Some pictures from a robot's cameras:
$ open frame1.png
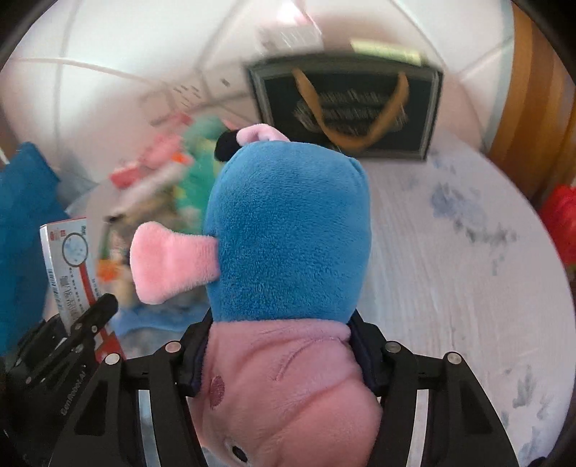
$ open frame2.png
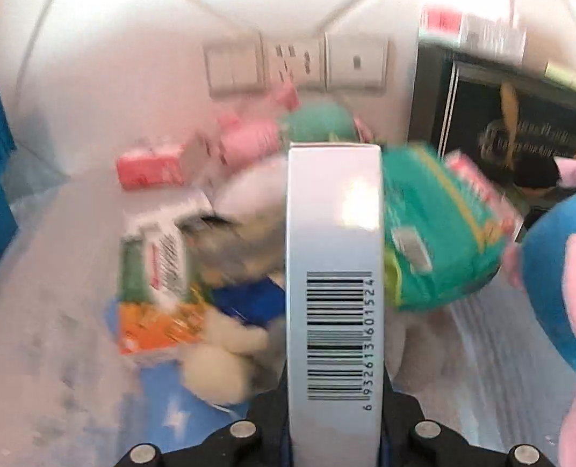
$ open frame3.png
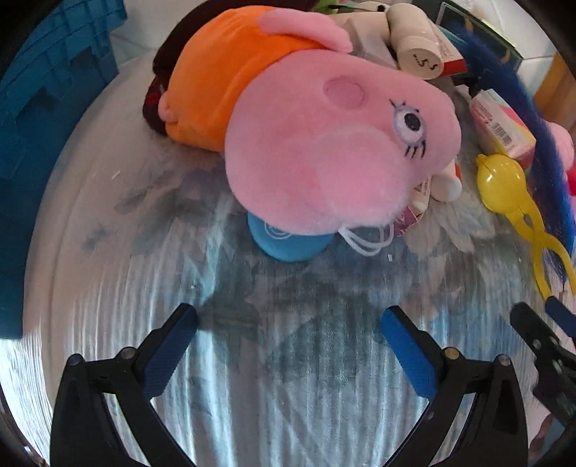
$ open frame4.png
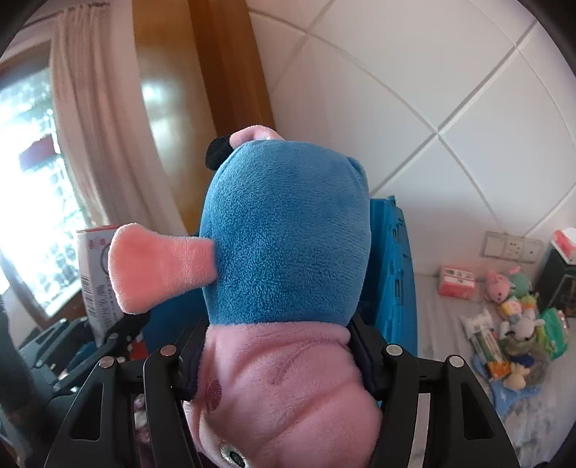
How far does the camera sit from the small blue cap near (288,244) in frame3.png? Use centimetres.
9.8 cm
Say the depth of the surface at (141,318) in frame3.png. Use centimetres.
8.9 cm
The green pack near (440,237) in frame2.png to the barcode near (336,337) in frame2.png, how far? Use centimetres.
15.9 cm
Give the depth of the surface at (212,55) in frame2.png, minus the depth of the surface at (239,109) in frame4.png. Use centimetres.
-8.9 cm
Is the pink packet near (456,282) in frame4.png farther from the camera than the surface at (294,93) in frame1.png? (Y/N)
Y
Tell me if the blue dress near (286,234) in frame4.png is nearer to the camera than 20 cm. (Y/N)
Y
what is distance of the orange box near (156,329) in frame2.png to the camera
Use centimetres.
23.2 cm
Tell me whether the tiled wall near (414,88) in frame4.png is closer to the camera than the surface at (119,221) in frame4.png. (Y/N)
Y
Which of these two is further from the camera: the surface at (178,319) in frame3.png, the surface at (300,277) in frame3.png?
the surface at (300,277) in frame3.png
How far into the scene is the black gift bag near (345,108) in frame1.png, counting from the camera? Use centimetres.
26.0 cm
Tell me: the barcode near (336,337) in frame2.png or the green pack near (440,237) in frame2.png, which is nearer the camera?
the barcode
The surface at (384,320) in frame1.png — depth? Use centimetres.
20.5 cm
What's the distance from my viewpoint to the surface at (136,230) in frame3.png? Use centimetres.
10.7 cm
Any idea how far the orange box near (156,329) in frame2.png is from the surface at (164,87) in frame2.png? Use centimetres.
38.0 cm
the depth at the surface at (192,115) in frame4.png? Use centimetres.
52.5 cm
